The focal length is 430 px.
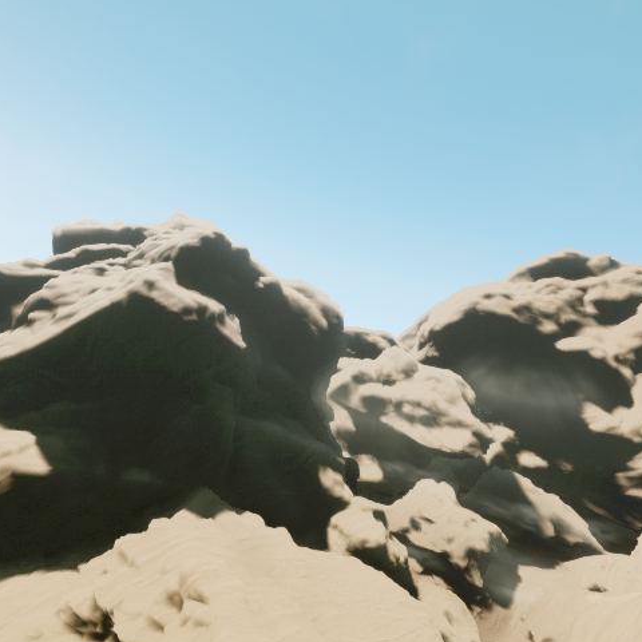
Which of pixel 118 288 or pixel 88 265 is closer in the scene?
pixel 118 288

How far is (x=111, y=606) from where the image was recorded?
23.0 meters

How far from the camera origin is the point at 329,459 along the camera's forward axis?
51.3 meters

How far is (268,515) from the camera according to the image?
43.2 metres

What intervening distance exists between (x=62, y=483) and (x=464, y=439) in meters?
64.4

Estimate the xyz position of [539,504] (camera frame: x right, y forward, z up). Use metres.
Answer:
(38.38, 72.20, -32.39)

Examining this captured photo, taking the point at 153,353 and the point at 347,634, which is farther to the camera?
the point at 153,353

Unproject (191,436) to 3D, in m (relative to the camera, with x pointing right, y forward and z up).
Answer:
(-12.29, 41.20, -11.23)

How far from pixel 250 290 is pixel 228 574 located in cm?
4201

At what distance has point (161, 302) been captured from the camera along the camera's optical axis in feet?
151

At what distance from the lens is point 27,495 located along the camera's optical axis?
100 ft

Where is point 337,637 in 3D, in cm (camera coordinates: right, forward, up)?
(106, 2536, -1935)

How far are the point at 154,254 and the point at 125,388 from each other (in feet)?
67.1

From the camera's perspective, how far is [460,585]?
2053 inches

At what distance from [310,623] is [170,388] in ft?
87.7

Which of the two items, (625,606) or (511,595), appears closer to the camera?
(625,606)

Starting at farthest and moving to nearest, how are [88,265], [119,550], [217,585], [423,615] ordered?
[88,265], [423,615], [119,550], [217,585]

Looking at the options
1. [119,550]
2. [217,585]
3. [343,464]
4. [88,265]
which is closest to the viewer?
[217,585]

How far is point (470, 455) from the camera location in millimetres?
74814

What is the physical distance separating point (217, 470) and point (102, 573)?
671 inches

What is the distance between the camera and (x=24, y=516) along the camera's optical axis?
1196 inches

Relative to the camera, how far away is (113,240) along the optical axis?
221ft

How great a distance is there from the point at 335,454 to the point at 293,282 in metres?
33.9
